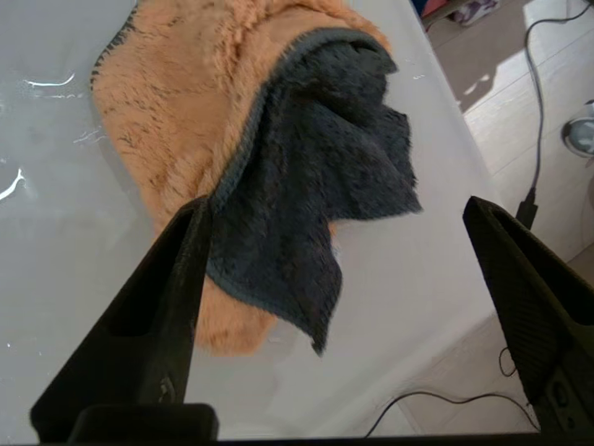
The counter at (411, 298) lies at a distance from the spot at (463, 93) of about 0.950 meters.
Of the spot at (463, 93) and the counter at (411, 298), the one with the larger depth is the spot at (463, 93).
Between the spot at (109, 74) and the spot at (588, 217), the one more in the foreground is the spot at (109, 74).
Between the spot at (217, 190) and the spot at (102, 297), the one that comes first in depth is the spot at (217, 190).
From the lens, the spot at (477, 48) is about 0.997 meters away.
